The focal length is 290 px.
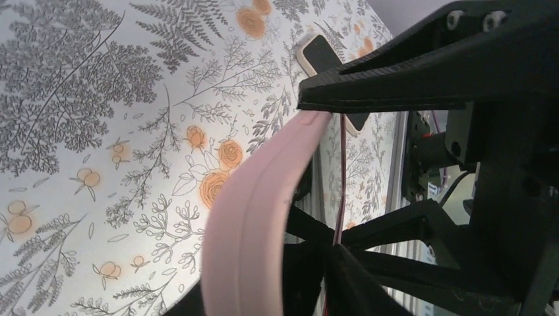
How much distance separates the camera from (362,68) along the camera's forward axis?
0.107m

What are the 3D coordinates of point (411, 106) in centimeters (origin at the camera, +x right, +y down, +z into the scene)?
(4.0, -1.6, 8.8)

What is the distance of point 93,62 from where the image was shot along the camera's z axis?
0.747ft

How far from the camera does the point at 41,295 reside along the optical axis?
0.178m

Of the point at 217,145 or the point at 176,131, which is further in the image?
the point at 217,145

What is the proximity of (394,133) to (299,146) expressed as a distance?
1.580 feet

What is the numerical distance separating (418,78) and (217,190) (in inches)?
8.67

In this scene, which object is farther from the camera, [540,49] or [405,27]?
[405,27]

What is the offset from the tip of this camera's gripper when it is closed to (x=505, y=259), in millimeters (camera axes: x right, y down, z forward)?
(92, 8, 23)

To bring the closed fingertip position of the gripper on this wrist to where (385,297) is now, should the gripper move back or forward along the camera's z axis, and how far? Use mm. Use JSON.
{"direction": "back", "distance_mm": 36}

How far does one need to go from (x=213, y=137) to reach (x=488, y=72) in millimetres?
239

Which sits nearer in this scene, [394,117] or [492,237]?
[492,237]

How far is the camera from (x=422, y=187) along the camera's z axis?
1.694ft

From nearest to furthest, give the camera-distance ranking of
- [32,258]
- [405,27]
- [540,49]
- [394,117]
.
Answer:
[540,49] → [32,258] → [394,117] → [405,27]

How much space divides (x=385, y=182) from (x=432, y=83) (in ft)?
1.339

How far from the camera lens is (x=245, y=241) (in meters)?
0.061

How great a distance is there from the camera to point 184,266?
0.236 meters

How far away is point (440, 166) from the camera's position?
19.73 inches

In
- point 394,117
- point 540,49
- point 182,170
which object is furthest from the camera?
point 394,117

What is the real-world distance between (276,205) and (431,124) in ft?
2.135

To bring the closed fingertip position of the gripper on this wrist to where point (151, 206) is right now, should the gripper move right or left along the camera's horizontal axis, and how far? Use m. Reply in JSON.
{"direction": "left", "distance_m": 0.107}

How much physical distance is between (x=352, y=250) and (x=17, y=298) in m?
0.201

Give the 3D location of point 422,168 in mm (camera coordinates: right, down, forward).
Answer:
(259, 20, 520)

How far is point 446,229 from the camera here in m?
0.148

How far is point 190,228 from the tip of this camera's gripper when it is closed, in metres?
0.174

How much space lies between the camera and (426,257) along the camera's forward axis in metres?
0.481

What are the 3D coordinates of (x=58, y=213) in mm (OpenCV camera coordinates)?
(-151, 38, 193)
